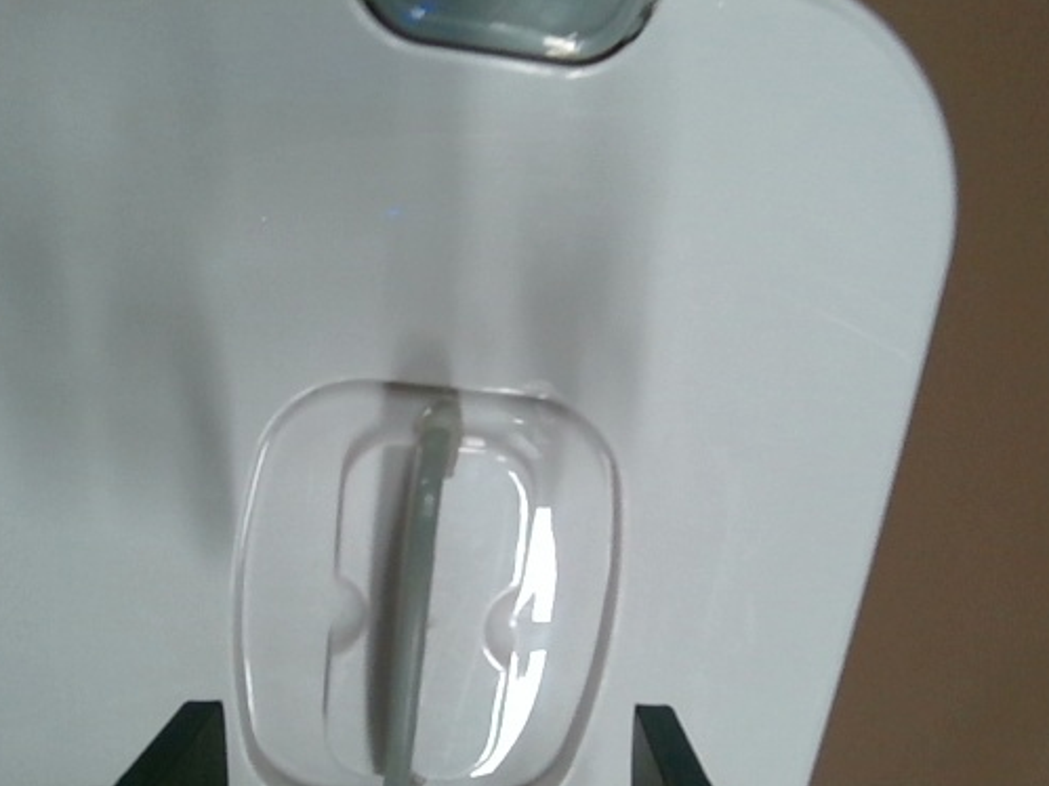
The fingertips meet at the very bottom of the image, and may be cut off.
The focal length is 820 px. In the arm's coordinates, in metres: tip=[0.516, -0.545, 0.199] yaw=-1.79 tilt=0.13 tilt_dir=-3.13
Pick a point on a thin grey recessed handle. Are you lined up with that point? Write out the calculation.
Thin grey recessed handle: pixel (440, 423)
Going straight down, the gripper lands at: (437, 633)
Gap right in the image ≈ 0.003 m
Gap up in the image ≈ 0.060 m
Image right, in the arm's axes = (cos(yaw), sin(yaw)) = (cos(-1.79), sin(-1.79)) = (-0.217, -0.976)
Image up, in the arm's axes = (-sin(yaw), cos(yaw)) = (0.976, -0.217)
Move = gap right × image right + gap up × image up = 0.003 × (-0.217, -0.976) + 0.060 × (0.976, -0.217) = (0.058, -0.016) m
New position = tip + move = (0.516, -0.545) + (0.058, -0.016) = (0.574, -0.561) m
Distance to move = √(0.058² + (-0.016)²) = 0.060 m
Lined up (within 0.02 m)? 0.060 ≥ 0.02, so no
